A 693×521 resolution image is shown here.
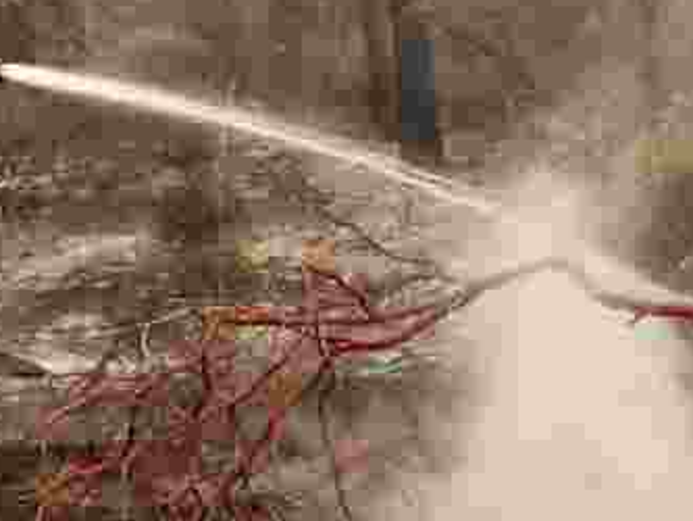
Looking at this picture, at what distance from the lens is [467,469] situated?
5.16 metres

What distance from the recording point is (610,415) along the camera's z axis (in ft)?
18.0

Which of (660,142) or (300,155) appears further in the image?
(300,155)

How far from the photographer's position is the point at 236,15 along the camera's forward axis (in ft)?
59.8

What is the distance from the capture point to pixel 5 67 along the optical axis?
4.54 metres

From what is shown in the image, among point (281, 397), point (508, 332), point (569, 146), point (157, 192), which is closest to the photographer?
point (281, 397)

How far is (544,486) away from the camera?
4966mm

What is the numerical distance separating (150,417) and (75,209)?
10.6m

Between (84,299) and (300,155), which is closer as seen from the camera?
(84,299)

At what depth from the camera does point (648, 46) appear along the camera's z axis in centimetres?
1155

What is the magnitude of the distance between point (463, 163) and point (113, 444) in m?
10.9

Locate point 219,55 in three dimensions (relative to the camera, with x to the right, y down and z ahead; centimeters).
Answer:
(-172, -277, 1828)

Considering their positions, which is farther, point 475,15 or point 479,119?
point 479,119

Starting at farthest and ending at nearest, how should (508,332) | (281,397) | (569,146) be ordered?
1. (569,146)
2. (508,332)
3. (281,397)

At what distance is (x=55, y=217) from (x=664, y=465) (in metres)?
9.54

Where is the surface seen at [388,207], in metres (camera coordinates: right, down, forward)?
(0.39, -0.48, 12.34)

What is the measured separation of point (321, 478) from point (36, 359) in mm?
3841

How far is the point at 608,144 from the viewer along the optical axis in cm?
1076

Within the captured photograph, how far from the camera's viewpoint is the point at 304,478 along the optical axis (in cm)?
546

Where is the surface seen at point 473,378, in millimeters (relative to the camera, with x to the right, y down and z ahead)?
(614, 570, 6386)

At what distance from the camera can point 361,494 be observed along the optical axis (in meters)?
5.01

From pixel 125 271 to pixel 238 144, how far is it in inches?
185

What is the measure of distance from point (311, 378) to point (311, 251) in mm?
438
